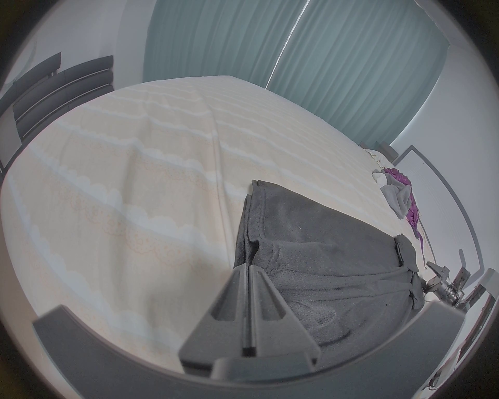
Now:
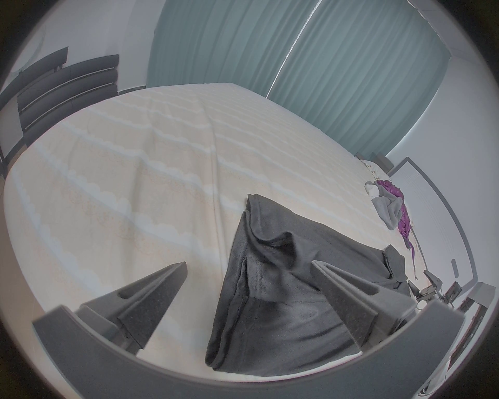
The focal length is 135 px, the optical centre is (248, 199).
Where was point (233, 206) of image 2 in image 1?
[240, 194]
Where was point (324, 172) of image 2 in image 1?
[332, 160]
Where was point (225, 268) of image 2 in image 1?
[232, 266]
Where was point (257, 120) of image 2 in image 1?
[259, 108]
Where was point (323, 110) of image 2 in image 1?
[325, 99]
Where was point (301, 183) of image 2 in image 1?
[310, 170]
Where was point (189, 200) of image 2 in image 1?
[189, 188]
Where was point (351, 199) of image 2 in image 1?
[361, 187]
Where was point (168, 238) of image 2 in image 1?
[165, 232]
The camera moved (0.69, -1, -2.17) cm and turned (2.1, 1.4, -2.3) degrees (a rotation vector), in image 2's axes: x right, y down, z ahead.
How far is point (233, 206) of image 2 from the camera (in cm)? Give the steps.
Match in image 1: (240, 194)
Lens distortion: small
With the camera's turn undone = (240, 194) rotated by (-2.1, -1.4, 2.3) degrees = (237, 199)
Shift in y = 199 − 206 = -7 px, too small to triangulate
Depth by eye ≈ 17.4 cm
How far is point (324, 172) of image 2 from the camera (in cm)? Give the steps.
Match in image 1: (332, 160)
Lens distortion: too large to triangulate
Depth by eye ≈ 38.9 cm
